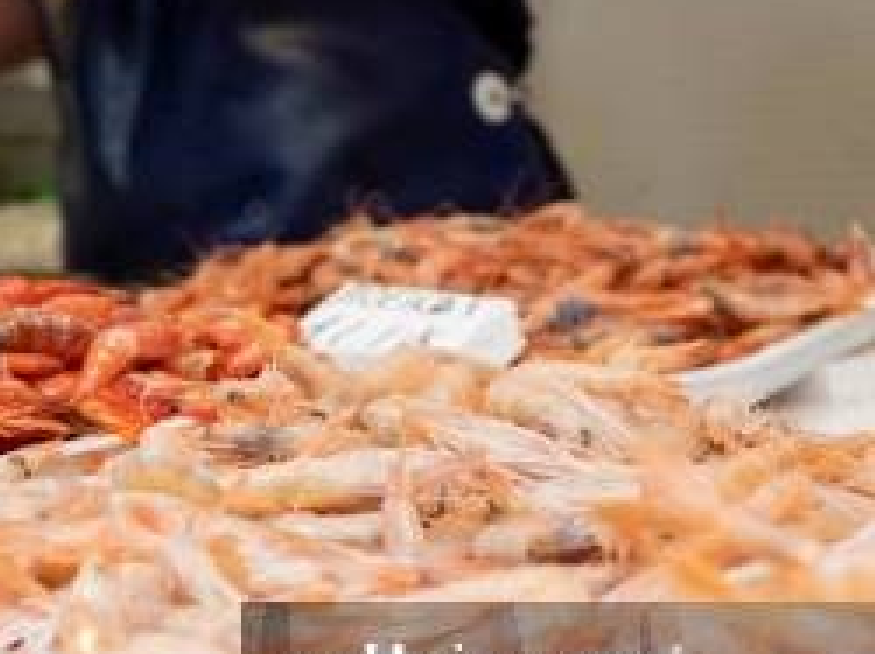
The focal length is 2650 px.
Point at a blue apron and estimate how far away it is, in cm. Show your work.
Pixel: (260, 71)
Endpoints: (43, 8), (554, 162)
Size in the image = sqrt((554 - 43)**2 + (162 - 8)**2) = 534 px
Real size ~ 37.3 cm
Depth = focal length * real size / size in the image = 2650 * 37.3 / 534 = 185.1 cm
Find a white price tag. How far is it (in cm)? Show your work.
Pixel: (414, 327)
Endpoints: (302, 323), (523, 330)
Size in the image = sqrt((523 - 302)**2 + (330 - 323)**2) = 221 px
Real size ~ 9.8 cm
Depth = focal length * real size / size in the image = 2650 * 9.8 / 221 = 117.5 cm
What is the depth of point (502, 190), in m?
1.849
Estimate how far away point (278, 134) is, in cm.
182.7
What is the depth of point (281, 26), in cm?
184.0
